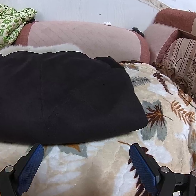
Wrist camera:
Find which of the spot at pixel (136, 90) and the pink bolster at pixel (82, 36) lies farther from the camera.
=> the pink bolster at pixel (82, 36)
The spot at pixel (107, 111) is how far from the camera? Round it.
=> 19 cm
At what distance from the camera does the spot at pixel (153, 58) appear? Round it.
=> 71 cm
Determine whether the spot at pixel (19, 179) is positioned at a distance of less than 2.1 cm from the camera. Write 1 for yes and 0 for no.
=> 0
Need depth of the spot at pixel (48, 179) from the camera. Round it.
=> 13 cm
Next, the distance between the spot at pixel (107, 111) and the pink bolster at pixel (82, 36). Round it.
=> 50 cm
